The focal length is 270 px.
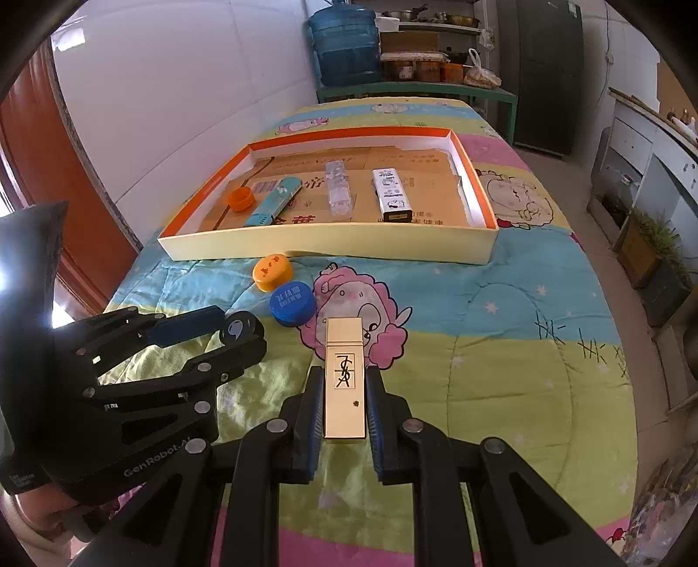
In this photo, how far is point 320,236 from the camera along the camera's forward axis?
18.6cm

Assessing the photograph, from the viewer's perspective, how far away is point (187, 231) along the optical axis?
0.829 feet

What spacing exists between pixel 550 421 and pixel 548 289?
9.9cm

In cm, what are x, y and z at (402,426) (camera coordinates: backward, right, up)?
(-7.5, 1.7, -3.8)

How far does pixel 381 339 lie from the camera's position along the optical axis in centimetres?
15.6

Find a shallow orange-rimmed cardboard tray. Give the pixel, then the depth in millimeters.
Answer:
[331,251], 197 millimeters

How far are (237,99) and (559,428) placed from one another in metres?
0.685

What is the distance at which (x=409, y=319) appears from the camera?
16.1 cm

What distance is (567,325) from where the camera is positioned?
13.9 cm

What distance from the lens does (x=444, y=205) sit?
0.225 m

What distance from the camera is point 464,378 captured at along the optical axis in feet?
0.441

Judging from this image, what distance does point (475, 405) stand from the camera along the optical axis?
124mm

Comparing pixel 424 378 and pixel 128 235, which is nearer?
pixel 424 378

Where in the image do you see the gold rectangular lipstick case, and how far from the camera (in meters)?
[344,375], 0.114 meters

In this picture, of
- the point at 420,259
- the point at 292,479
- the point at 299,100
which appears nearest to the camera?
the point at 292,479

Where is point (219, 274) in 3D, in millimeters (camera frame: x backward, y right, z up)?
(-209, -108, 25)

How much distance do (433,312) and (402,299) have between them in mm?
22

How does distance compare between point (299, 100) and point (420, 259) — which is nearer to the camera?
point (420, 259)

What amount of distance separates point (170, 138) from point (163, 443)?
42.2 centimetres
